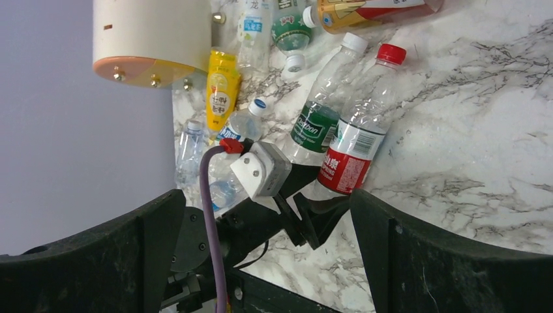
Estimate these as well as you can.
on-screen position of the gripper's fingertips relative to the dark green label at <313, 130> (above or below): Below
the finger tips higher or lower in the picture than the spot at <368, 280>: Higher
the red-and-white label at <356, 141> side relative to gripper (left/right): Right
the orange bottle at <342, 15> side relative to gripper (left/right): Right
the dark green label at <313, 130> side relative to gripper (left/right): Right
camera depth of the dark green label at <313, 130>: 397 mm
